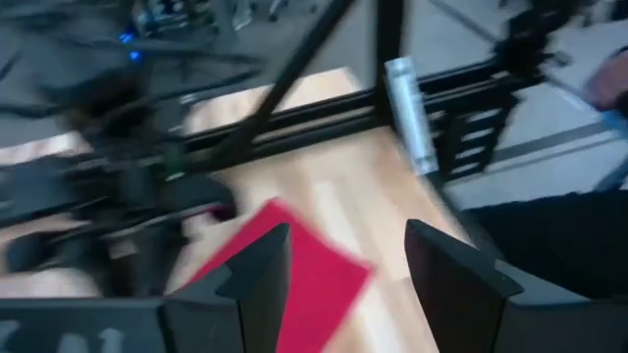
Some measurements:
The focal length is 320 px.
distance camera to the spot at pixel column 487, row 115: 500 mm
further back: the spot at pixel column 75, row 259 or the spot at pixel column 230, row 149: the spot at pixel column 230, row 149
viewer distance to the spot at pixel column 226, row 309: 52 mm
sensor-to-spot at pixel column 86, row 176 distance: 200 mm
